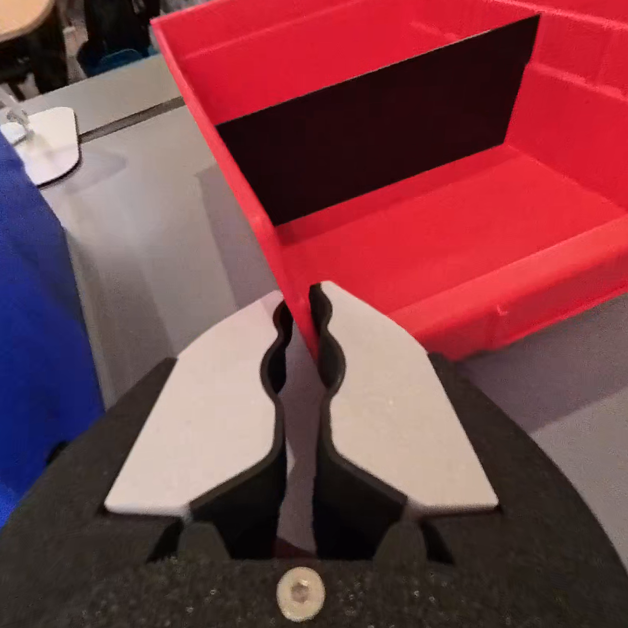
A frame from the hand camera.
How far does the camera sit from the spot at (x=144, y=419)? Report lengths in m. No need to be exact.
It's about 0.08m away.
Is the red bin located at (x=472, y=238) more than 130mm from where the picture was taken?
yes
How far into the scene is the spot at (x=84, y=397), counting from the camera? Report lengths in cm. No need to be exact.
I'd estimate 18cm.
